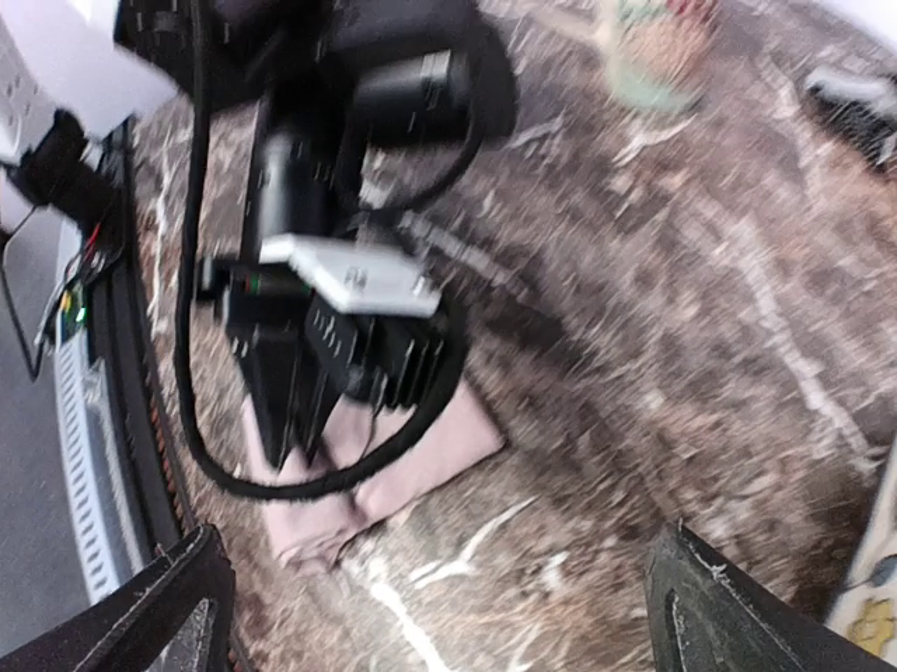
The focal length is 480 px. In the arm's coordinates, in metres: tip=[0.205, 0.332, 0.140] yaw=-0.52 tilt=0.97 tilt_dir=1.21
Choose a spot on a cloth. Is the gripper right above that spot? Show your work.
Cloth: at (310, 532)
Where the gripper would land: (501, 577)
Gap right in the picture ≈ -0.083 m
Gap up in the picture ≈ 0.019 m
Picture right, in the arm's axes = (cos(yaw), sin(yaw)) = (cos(-0.52), sin(-0.52)) = (0.868, -0.497)
Picture up, in the arm's axes = (-sin(yaw), cos(yaw)) = (0.497, 0.868)
Move = gap right * picture right + gap up * picture up = -0.083 * (0.868, -0.497) + 0.019 * (0.497, 0.868) = (-0.063, 0.058) m
Goal = tip + move = (0.205, 0.332) + (-0.063, 0.058) = (0.142, 0.390) m
Distance to move = sqrt((-0.063)^2 + 0.058^2) = 0.086 m
Lined up (within 0.02 m)? 0.086 >= 0.02, so no
